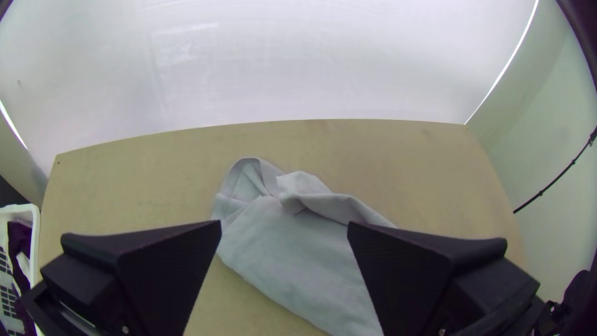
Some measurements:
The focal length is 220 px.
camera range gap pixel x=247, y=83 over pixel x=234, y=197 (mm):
139
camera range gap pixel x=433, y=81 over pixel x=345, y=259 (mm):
271
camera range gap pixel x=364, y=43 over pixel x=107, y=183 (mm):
122
